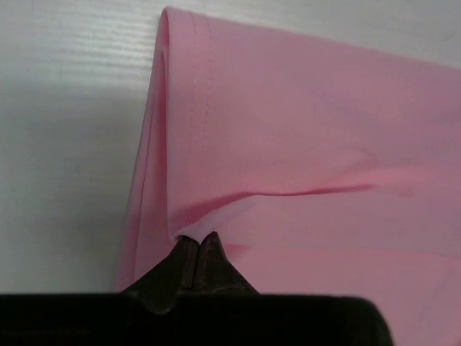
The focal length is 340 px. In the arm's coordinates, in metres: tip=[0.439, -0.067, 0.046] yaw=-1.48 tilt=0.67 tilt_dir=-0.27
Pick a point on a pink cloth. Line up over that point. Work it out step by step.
Pink cloth: at (335, 161)
Where the gripper would land: (189, 218)
Gap right in the image ≈ 0.082 m
Gap up in the image ≈ 0.028 m
Image right, in the arm's axes = (cos(yaw), sin(yaw)) = (cos(-1.48), sin(-1.48)) = (0.091, -0.996)
Image up, in the arm's axes = (-sin(yaw), cos(yaw)) = (0.996, 0.091)
Move = gap right × image right + gap up × image up = 0.082 × (0.091, -0.996) + 0.028 × (0.996, 0.091) = (0.035, -0.079) m
New position = tip + move = (0.439, -0.067) + (0.035, -0.079) = (0.474, -0.146) m
Distance to move = √(0.035² + (-0.079)²) = 0.086 m
Lined up before the move (within 0.02 m)? 0.086 ≥ 0.02, so no
